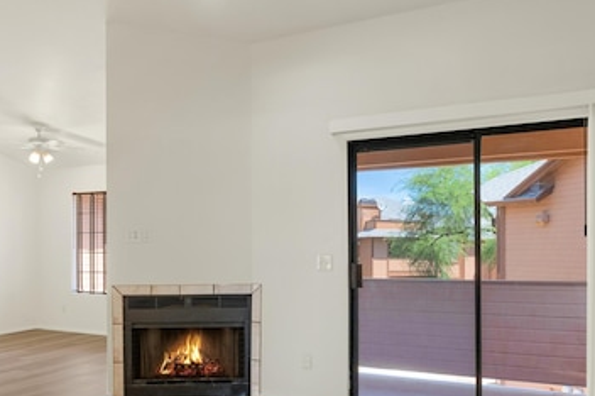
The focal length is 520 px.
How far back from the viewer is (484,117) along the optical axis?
12.3 feet

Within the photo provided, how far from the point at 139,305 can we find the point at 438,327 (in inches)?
95.3

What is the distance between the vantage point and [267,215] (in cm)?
441

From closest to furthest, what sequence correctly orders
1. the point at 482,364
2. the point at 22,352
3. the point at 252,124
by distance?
the point at 482,364 < the point at 252,124 < the point at 22,352

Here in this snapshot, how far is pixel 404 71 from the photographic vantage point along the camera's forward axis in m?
4.08

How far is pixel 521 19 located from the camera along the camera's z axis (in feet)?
12.5

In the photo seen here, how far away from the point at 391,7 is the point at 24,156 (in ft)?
20.8

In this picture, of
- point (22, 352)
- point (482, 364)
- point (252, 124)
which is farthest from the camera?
point (22, 352)

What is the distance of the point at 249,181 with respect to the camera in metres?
4.48

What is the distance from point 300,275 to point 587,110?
2.29 meters

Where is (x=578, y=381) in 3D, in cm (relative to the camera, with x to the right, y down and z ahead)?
(202, 133, 373)

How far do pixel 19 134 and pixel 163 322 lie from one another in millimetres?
4333

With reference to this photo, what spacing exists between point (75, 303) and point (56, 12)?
5044 mm

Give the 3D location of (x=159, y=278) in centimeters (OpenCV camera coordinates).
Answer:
(-117, 69, 429)

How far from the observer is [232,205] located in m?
4.43

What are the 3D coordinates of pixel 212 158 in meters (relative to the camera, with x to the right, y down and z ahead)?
(-0.74, -0.33, 4.46)

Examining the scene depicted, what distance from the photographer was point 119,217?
429 cm

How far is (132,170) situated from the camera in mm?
4351

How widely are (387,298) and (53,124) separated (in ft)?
16.1

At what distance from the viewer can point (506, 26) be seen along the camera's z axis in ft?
12.6

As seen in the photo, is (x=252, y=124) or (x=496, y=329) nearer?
(x=496, y=329)

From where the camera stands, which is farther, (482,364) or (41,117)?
(41,117)
